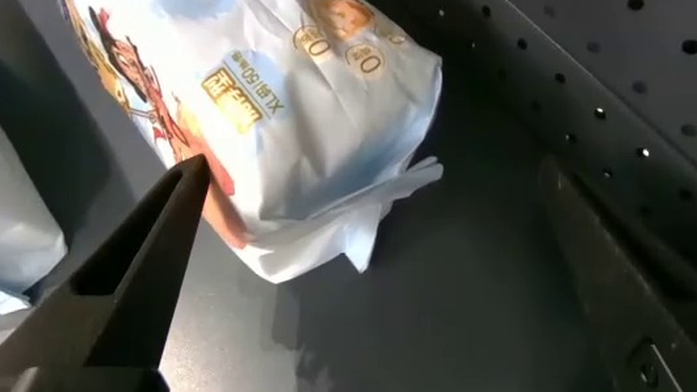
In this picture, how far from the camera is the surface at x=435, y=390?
7.2 inches
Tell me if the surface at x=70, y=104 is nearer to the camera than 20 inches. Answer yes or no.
yes
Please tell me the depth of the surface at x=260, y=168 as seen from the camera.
4.2 inches
